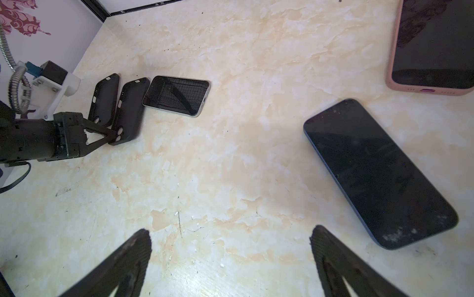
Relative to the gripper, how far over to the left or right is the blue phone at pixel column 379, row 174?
My estimate is 16 centimetres to the right.
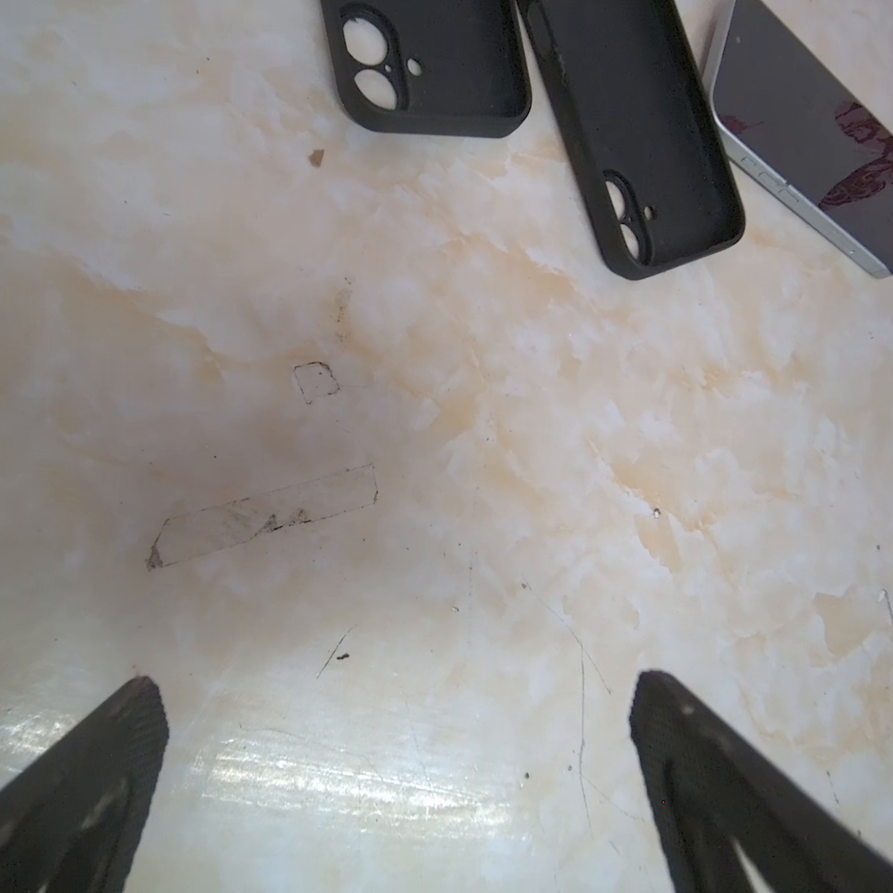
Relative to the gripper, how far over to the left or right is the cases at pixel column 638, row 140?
My estimate is 10 centimetres to the right.
